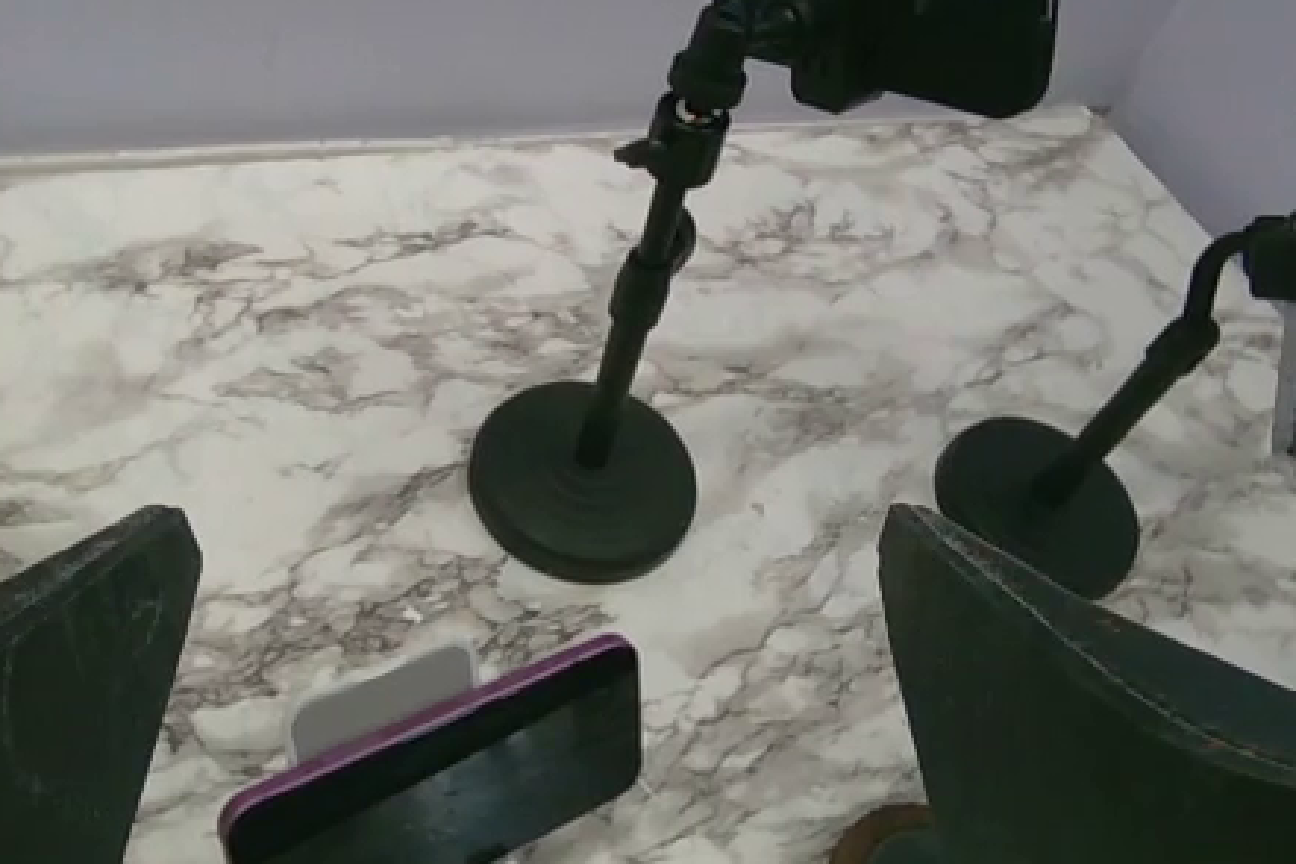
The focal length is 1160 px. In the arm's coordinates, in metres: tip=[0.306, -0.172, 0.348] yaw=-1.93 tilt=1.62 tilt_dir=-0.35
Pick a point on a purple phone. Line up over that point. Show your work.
Purple phone: at (433, 800)
Going straight down, the gripper lands: below the image
Error right in the image ~ 0.011 m
Error up in the image ~ 0.066 m
Image right, in the arm's axes = (cos(yaw), sin(yaw)) = (cos(-1.93), sin(-1.93)) = (-0.352, -0.936)
Image up, in the arm's axes = (-sin(yaw), cos(yaw)) = (0.936, -0.352)
Move = error right * image right + error up * image up = 0.011 * (-0.352, -0.936) + 0.066 * (0.936, -0.352) = (0.058, -0.034) m
New position = tip + move = (0.306, -0.172) + (0.058, -0.034) = (0.364, -0.206) m
Length of the move = sqrt(0.058**2 + (-0.034)**2) = 0.067 m
Already lined up (within 0.02 m)? 0.067 >= 0.02, so no
